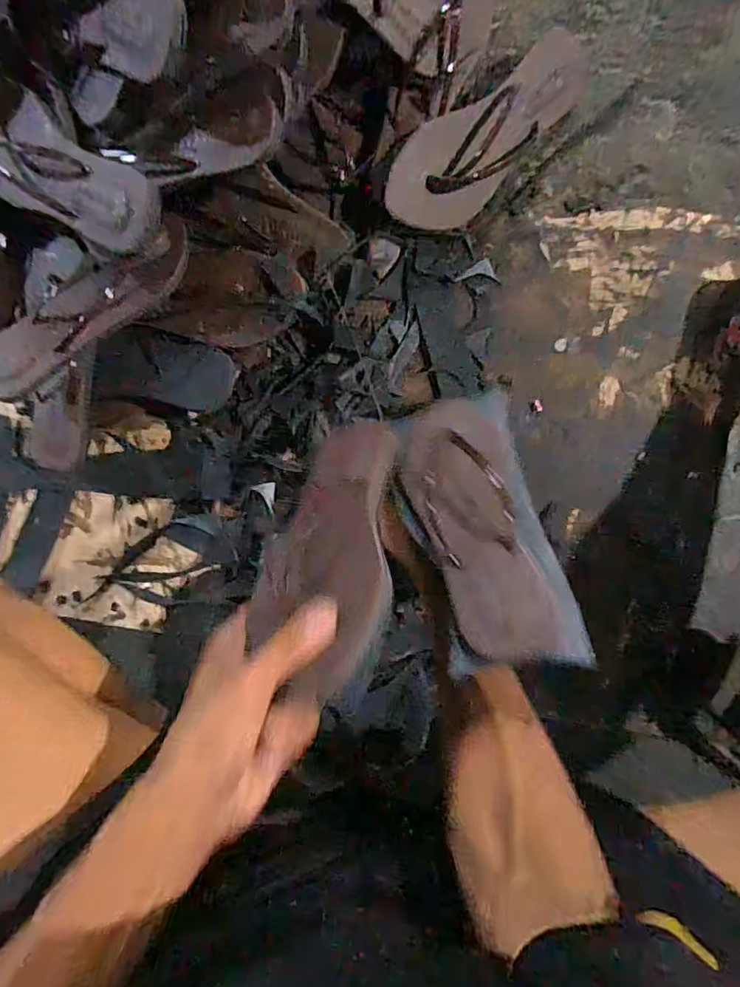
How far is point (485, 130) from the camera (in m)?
0.523
